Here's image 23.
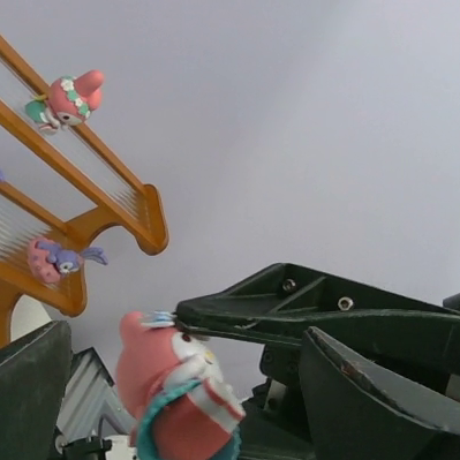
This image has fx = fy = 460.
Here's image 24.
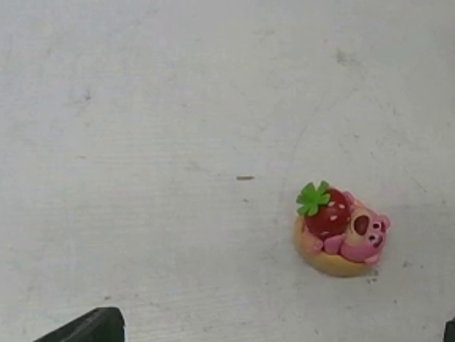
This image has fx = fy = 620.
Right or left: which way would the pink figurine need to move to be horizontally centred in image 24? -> left
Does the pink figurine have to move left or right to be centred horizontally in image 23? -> right
